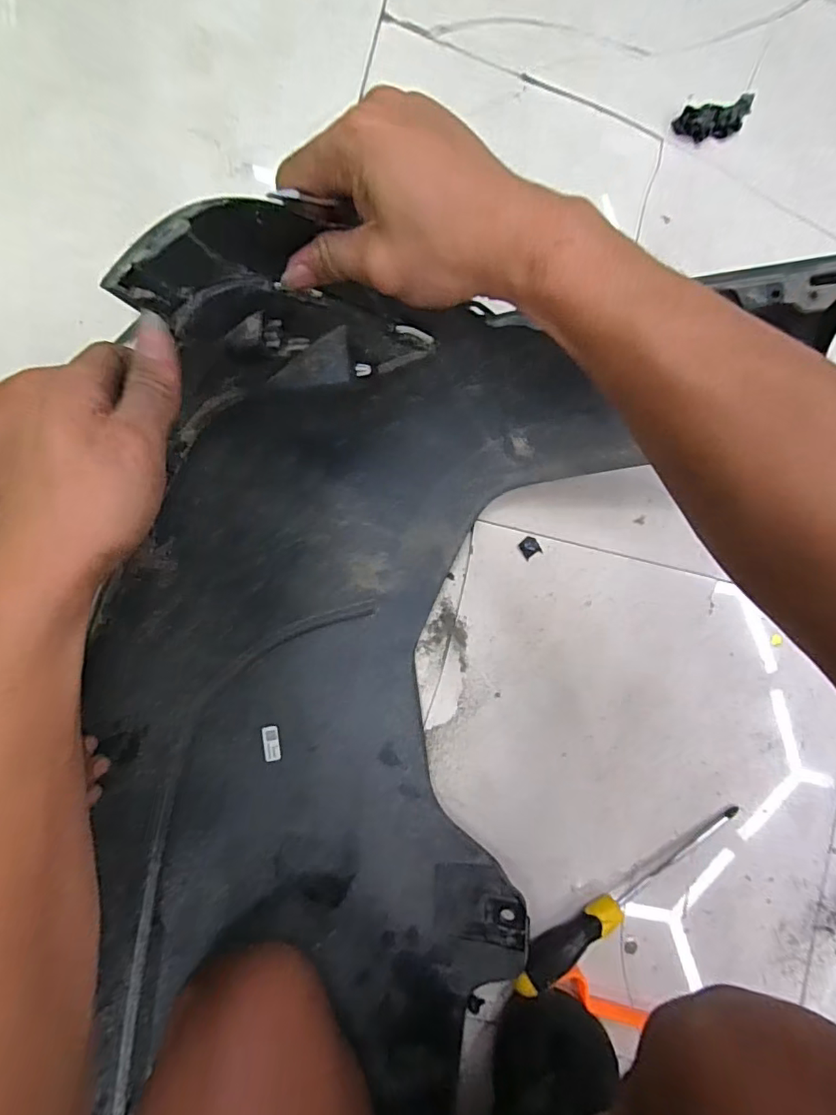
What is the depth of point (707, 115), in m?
0.51
